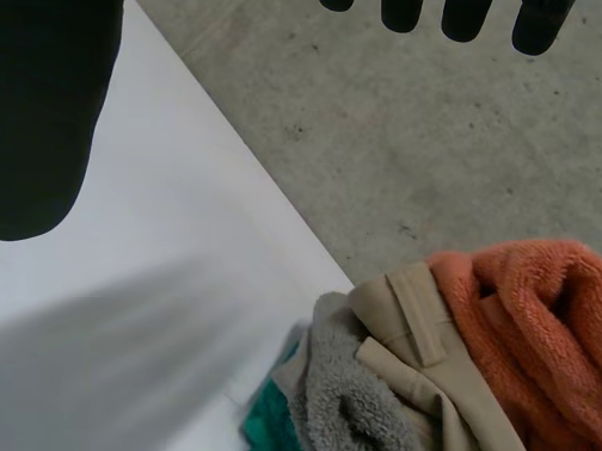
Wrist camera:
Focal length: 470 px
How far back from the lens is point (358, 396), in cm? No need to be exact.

22 cm

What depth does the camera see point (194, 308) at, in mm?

337 mm

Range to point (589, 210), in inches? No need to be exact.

23 in

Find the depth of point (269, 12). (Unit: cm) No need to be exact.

66 cm

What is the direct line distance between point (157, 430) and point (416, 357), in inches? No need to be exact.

5 in

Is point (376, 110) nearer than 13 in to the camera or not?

No

